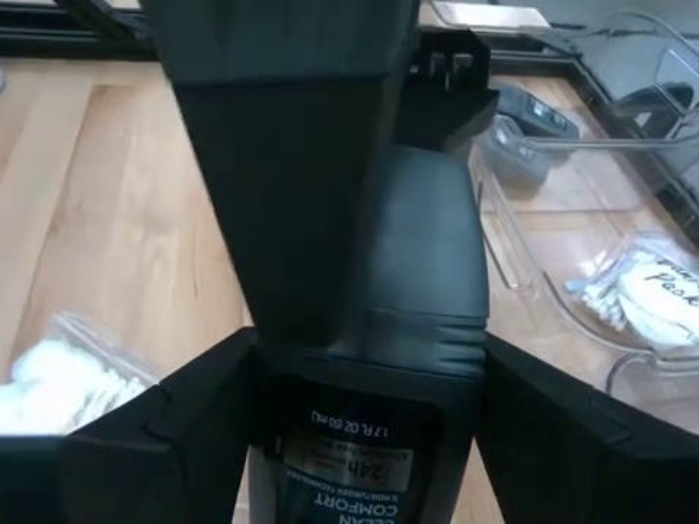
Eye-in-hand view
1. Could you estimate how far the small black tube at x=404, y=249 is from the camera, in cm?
Maybe 8.3 cm.
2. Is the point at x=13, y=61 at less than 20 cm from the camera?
No
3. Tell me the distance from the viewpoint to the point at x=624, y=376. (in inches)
It's 12.9 in away.
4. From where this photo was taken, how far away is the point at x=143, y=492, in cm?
The point at x=143, y=492 sits about 5.0 cm away.
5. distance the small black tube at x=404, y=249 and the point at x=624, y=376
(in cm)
Close to 31.3 cm.
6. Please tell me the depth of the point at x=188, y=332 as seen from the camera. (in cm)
The depth is 29.6 cm.
